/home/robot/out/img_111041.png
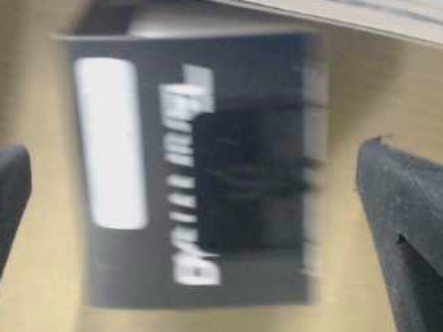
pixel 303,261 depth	18.1 centimetres
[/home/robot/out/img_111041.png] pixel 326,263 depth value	23.5 centimetres
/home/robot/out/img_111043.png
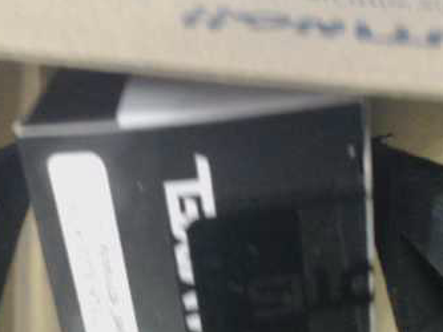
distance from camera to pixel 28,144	12.2 centimetres
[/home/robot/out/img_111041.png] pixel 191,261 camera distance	18.0 centimetres
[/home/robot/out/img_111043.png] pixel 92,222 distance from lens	12.7 centimetres
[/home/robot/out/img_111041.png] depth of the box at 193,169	17.2 centimetres
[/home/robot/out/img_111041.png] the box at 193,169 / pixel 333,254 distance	7.5 centimetres
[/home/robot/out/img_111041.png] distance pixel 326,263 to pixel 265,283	5.6 centimetres
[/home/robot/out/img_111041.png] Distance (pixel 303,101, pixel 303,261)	3.5 centimetres
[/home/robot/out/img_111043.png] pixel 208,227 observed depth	12.7 centimetres
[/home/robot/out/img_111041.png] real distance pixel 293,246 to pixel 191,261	2.1 centimetres
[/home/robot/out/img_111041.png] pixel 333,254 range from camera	23.4 centimetres
